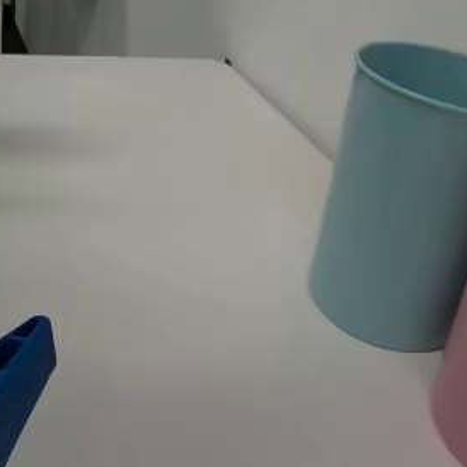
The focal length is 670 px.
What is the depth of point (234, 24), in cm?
112.9
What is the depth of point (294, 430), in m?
0.465
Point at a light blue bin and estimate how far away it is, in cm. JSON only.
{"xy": [420, 159], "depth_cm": 48.7}
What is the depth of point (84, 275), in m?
0.568
